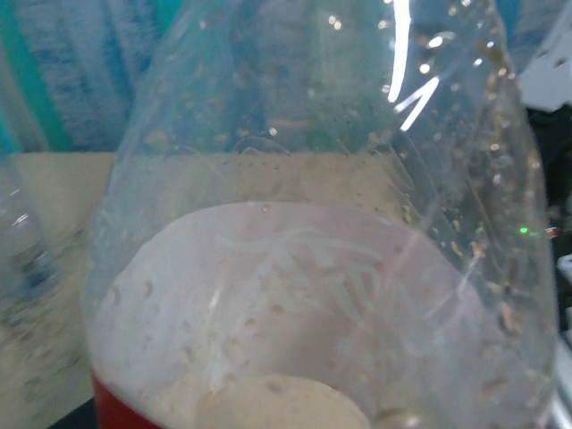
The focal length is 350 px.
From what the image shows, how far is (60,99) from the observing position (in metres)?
0.65

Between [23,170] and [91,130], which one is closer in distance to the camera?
[23,170]

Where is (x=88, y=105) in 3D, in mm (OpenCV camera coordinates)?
(-377, -207, 655)

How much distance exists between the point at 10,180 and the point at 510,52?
69.2cm

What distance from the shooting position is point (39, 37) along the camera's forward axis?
1.951 ft

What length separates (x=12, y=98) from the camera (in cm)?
63.7

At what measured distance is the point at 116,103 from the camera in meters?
0.65

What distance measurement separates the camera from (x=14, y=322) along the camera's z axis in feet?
1.04

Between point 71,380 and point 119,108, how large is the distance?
0.53 meters

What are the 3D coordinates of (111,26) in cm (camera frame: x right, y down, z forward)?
(-29.3, -31.4, 57.4)

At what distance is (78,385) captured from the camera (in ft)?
0.87

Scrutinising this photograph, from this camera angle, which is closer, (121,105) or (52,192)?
(52,192)

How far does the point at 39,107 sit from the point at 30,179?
0.20 meters

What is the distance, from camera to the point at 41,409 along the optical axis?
25.2cm

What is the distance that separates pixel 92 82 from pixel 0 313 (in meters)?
0.46

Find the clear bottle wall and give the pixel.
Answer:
(304, 179)

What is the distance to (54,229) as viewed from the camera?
441 millimetres

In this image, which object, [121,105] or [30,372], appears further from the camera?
[121,105]
